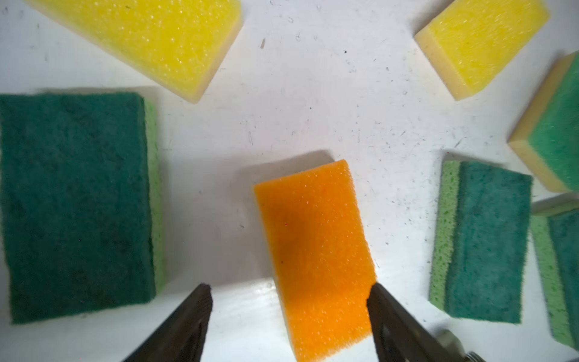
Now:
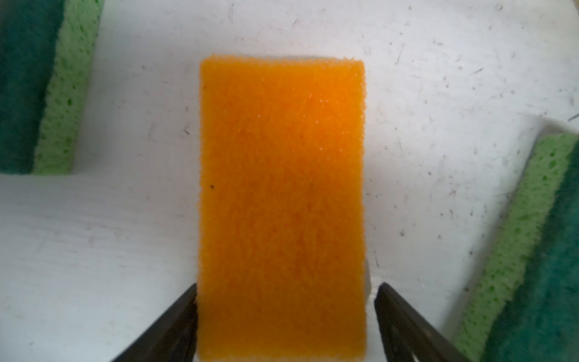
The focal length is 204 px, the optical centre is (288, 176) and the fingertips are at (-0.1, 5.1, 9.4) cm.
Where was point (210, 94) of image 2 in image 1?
[267, 207]
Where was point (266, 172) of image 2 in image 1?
[309, 243]
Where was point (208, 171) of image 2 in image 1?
[277, 253]
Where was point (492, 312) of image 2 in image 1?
[443, 271]
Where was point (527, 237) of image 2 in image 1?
[450, 224]
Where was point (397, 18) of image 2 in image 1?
[352, 114]
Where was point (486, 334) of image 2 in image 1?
[443, 285]
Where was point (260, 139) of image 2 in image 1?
[302, 224]
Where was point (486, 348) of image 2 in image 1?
[445, 292]
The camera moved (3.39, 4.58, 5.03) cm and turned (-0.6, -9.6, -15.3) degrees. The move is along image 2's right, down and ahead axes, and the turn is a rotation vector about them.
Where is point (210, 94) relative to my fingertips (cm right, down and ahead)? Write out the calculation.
Match in image 1: (267, 207)
Lens distortion: small, but non-square pixels can throw off triangulation
Depth ≈ 8.1 cm
Right of the camera ≈ -3.1 cm
Down from the camera ≈ -3.0 cm
Offset = (right, down, depth) - fingertips = (-3.1, -3.0, 8.1) - (-0.1, 5.1, 9.4) = (-3.0, -8.1, -1.3) cm
Between the fingers? no
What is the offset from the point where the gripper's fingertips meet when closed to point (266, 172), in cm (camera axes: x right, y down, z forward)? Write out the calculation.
Match in image 1: (309, 243)
Lens distortion: small, but non-square pixels can throw off triangulation
Depth ≈ 8.2 cm
Right of the camera = (x - centre x) * depth / focal length = (266 - 288) * 8.2 / 204 = -0.9 cm
Down from the camera = (y - centre y) * depth / focal length = (172 - 176) * 8.2 / 204 = -0.2 cm
Offset = (right, down, depth) - fingertips = (-0.9, -0.2, 8.2) - (-0.1, 5.1, 9.4) = (-0.8, -5.3, -1.2) cm
Between the fingers? no
